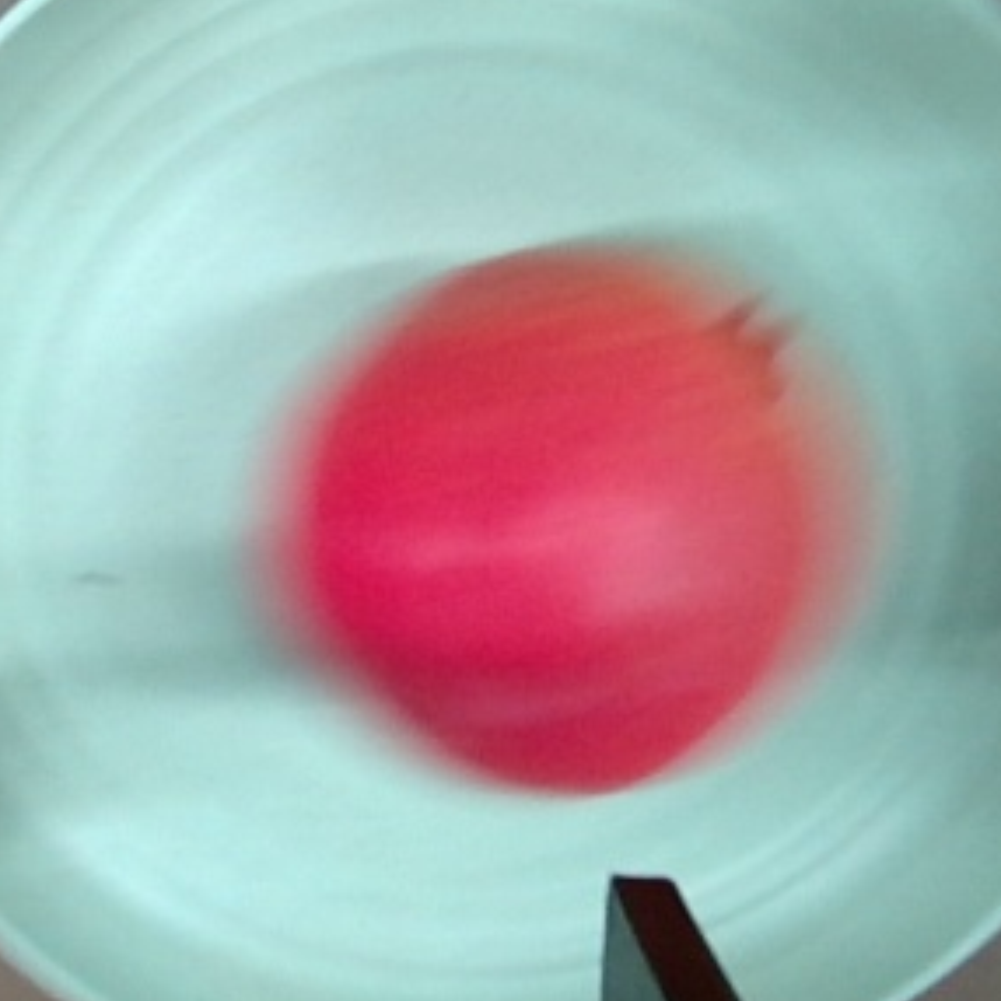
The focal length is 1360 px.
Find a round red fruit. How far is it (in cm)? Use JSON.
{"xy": [551, 516], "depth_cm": 22.4}
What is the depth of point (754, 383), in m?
0.233
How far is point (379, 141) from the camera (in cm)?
22.9
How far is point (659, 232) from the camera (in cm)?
23.1
